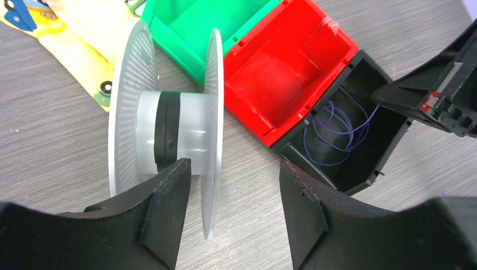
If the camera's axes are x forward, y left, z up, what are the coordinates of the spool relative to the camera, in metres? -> (0.201, 0.060, 0.010)
